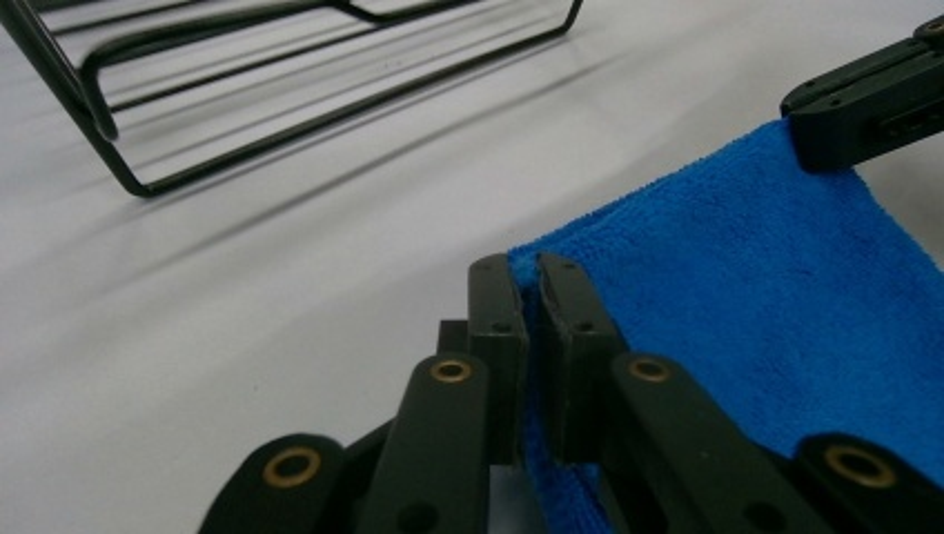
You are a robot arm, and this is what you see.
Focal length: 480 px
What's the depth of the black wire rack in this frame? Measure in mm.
169 mm
